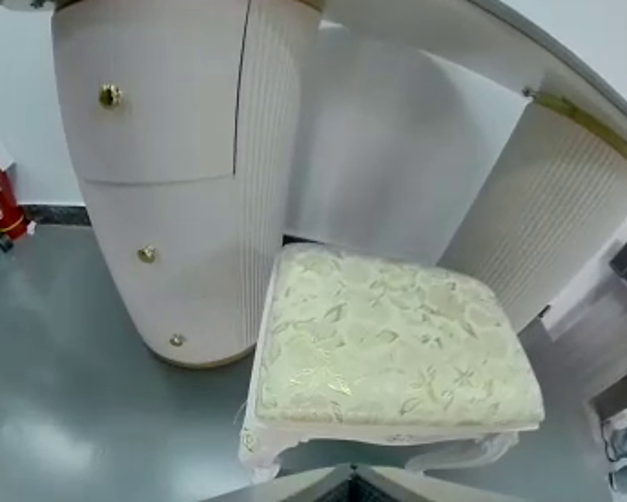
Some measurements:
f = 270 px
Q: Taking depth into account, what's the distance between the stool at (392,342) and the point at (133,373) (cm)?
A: 66 centimetres
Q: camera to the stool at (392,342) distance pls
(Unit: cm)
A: Depth: 27 centimetres.
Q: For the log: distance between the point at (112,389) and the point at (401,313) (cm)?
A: 70 centimetres or so.
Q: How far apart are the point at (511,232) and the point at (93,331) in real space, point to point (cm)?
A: About 102 centimetres apart.
